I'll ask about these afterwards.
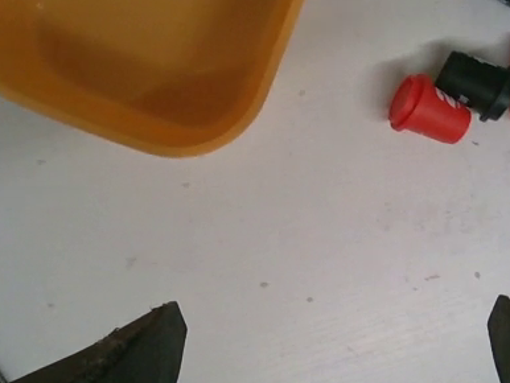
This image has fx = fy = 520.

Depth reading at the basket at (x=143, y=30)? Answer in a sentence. It's about 0.328 metres away.
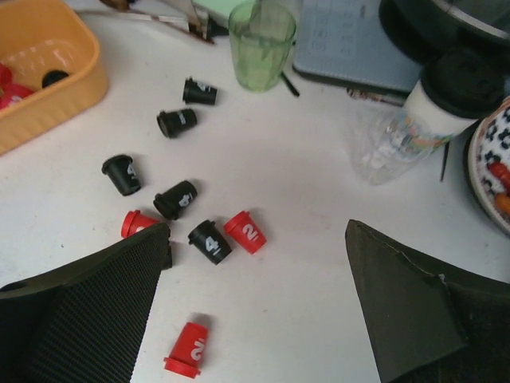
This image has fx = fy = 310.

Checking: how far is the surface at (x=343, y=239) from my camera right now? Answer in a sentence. I'd say 0.366 metres.
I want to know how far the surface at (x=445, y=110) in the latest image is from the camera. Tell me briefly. Roughly 0.323 metres.
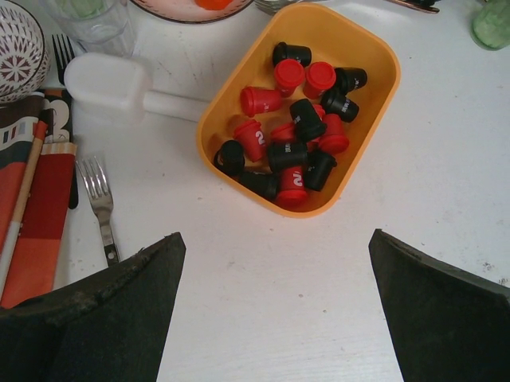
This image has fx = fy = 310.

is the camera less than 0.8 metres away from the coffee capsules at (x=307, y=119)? yes
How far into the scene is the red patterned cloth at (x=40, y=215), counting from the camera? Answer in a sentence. It's about 0.321 metres away.
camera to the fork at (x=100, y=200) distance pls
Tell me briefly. Around 0.351 metres.
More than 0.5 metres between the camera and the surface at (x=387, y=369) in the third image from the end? no
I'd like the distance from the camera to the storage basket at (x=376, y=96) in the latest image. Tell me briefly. Maybe 0.384 metres.
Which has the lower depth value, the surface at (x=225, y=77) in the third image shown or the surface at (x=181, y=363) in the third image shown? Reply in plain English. The surface at (x=181, y=363) in the third image shown, by the look of it.
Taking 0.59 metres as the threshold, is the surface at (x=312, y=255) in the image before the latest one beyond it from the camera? no
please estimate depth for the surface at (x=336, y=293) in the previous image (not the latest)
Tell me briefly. 0.341 metres.
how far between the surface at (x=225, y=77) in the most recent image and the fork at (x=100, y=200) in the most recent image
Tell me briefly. Roughly 0.216 metres.
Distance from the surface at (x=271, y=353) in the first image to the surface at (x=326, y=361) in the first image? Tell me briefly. 0.037 metres
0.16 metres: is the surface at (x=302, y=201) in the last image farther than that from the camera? yes
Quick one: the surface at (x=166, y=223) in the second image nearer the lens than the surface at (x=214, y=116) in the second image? yes
